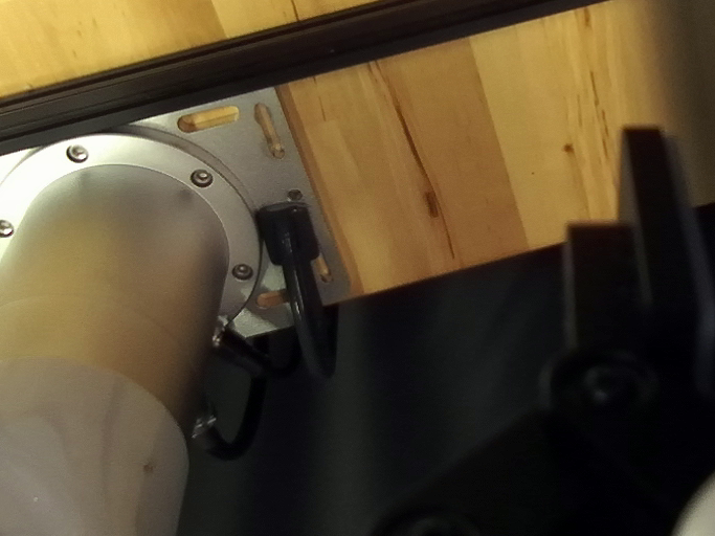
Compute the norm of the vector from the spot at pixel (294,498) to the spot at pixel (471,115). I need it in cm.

35.7 centimetres.

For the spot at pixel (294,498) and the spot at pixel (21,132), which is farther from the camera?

The spot at pixel (294,498).

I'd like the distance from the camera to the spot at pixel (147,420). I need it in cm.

40.4 centimetres.

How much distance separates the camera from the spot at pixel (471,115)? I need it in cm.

53.2 centimetres.

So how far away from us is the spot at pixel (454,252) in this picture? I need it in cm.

57.7 centimetres.

